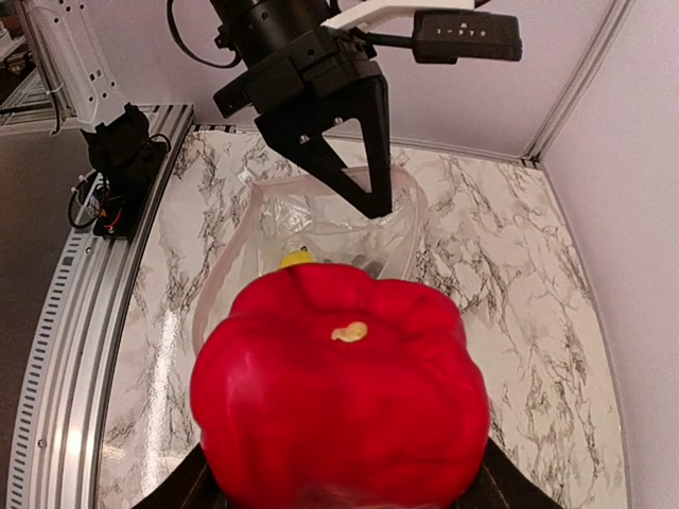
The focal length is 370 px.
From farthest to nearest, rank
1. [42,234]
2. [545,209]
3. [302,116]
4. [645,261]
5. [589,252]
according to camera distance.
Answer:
1. [545,209]
2. [589,252]
3. [42,234]
4. [645,261]
5. [302,116]

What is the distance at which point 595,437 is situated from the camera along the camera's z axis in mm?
379

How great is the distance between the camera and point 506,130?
0.680 meters

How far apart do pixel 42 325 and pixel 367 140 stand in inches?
18.93

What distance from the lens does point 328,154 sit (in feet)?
0.696

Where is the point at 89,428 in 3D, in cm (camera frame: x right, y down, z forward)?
(-28.2, 20.8, 32.9)

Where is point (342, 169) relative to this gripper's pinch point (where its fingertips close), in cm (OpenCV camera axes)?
(0.5, -9.9, 11.4)

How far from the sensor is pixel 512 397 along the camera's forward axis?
40.9cm

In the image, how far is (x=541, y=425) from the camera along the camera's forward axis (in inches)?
15.30

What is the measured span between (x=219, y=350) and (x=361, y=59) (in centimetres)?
14.7

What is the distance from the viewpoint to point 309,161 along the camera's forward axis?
0.197 m

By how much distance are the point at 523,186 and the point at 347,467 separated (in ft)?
2.276

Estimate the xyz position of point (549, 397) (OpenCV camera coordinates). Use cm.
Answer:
(29.8, 19.8, 41.1)

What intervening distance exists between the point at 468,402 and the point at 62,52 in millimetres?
477

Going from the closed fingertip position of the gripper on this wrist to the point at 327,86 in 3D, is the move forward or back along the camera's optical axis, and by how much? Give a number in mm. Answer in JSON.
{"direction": "forward", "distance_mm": 53}

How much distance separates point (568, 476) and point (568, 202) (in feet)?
1.627

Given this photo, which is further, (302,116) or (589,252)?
(589,252)

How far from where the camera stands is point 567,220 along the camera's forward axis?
60.8cm

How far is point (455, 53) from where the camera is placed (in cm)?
14.7

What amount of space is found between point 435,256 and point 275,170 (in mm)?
282

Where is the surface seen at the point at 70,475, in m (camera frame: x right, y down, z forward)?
(-0.302, 0.259, 0.292)

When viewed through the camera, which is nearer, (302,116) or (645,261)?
(302,116)

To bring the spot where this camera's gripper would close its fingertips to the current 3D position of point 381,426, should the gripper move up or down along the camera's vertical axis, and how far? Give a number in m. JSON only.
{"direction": "up", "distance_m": 0.021}

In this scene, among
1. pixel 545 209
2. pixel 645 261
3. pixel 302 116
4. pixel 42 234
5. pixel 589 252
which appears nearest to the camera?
pixel 302 116

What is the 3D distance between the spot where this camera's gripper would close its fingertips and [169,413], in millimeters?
347

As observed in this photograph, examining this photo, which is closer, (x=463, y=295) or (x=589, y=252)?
(x=463, y=295)

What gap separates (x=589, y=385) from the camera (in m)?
0.422
